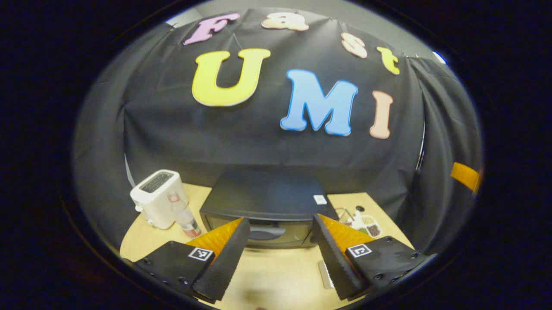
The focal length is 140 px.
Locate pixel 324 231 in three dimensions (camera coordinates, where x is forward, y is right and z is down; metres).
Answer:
(0.103, 0.044, 0.075)

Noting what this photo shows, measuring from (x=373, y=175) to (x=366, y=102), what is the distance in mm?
526

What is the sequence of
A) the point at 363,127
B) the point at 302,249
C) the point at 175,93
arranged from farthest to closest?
the point at 363,127 → the point at 175,93 → the point at 302,249

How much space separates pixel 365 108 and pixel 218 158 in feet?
2.696

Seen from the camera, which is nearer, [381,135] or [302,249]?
[302,249]

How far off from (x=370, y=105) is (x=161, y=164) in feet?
4.164

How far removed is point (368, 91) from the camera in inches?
21.57

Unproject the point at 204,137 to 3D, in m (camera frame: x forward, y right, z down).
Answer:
(0.574, -0.334, -0.113)

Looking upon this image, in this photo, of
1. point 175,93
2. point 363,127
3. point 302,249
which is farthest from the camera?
point 363,127

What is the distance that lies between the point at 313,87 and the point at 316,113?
0.142 m

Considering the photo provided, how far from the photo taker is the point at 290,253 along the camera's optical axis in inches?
12.14

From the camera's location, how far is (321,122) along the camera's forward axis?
23.79 inches

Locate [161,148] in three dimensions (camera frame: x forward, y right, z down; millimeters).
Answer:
(576, -642, -68)

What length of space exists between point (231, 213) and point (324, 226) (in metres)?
0.218

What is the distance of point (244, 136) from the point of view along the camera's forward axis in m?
0.593

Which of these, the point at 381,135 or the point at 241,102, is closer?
the point at 241,102

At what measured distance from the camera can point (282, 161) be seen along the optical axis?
25.76 inches

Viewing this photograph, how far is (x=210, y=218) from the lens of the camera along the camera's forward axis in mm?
261

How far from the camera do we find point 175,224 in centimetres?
33.5

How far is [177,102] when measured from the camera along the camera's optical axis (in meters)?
0.487

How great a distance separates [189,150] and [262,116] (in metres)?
0.412

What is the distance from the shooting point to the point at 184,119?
52.8 centimetres

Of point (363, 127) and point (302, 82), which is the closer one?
point (302, 82)
